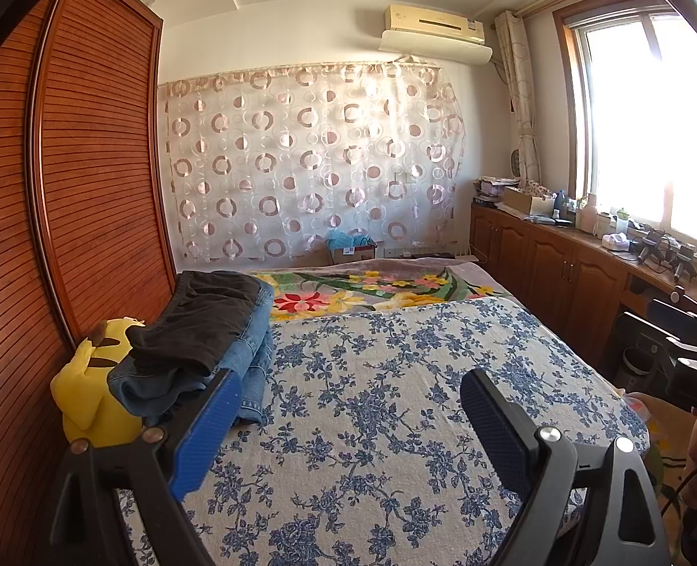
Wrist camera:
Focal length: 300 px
Of the surface at (267,412) and the surface at (181,242), the one in front from the camera's view is the surface at (267,412).
Between the surface at (456,114) and the surface at (437,503), the one lying at greater depth is the surface at (456,114).
The real-world distance between the surface at (456,114) and the surface at (167,165) is approximately 2.24 m.
Comparing the surface at (167,165) with the surface at (570,134), the object at greater depth is the surface at (167,165).
The vector from the surface at (267,412) to the surface at (460,463) has a length of 0.24 m.
The depth at the surface at (460,463) is 0.26 m.
The Euclidean distance from the surface at (437,503) to the surface at (570,134) measures 2.25 m.
